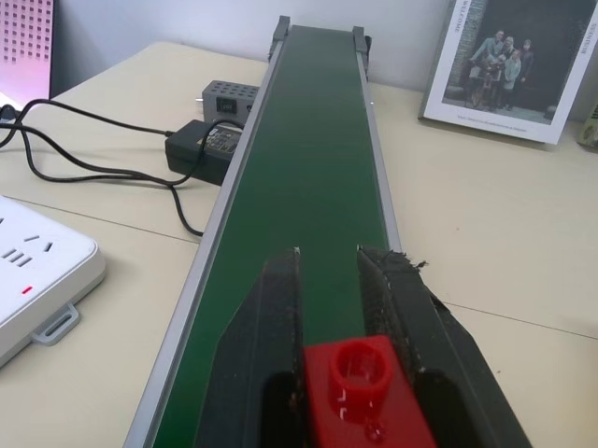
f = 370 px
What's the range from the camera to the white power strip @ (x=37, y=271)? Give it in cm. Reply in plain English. Somewhere near 20.8cm.
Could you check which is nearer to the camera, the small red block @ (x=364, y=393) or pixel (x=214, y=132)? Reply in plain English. the small red block @ (x=364, y=393)
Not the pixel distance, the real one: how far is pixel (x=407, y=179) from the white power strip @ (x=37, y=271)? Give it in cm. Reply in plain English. Close to 31.6cm.
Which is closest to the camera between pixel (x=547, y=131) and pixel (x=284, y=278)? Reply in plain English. It's pixel (x=284, y=278).
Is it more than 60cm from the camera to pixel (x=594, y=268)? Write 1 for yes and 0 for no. 0
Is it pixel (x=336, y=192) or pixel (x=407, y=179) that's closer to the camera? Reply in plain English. Pixel (x=336, y=192), I think.
